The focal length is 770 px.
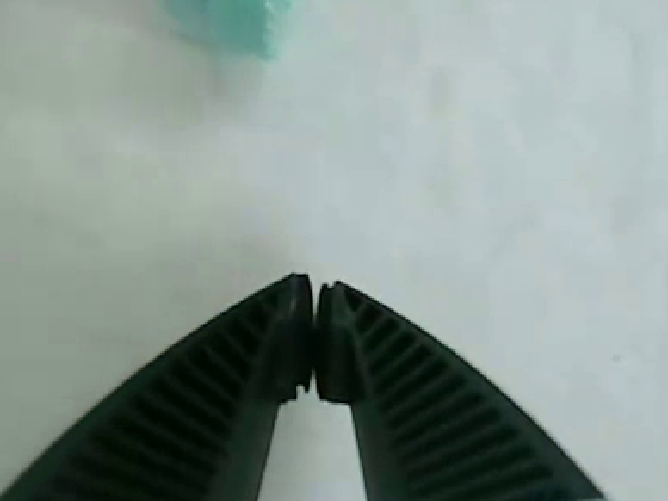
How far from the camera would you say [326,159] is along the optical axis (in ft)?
0.520

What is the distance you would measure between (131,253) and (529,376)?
0.083 metres

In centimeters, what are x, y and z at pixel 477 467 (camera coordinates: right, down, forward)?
(1.7, 2.5, 9.2)

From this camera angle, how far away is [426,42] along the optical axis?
161 mm

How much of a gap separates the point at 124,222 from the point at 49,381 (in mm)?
33

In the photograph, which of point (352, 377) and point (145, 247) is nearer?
point (352, 377)

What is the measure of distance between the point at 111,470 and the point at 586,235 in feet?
0.350

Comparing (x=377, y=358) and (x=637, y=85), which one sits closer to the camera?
(x=377, y=358)

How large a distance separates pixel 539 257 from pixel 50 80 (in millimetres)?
106

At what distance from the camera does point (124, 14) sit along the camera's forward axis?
159 millimetres

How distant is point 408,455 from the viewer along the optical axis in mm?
95

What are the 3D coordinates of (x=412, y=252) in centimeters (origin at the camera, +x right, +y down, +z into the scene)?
(1.6, 0.0, 15.8)

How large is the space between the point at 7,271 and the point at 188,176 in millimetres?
39

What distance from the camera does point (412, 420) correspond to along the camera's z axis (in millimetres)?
101

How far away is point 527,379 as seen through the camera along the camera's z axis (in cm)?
15.7

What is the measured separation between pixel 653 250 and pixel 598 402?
0.110 feet

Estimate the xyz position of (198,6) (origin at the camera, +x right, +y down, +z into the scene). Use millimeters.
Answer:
(-28, -50, 159)

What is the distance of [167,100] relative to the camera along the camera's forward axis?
0.158m

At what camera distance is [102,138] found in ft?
0.515

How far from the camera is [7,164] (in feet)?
0.511
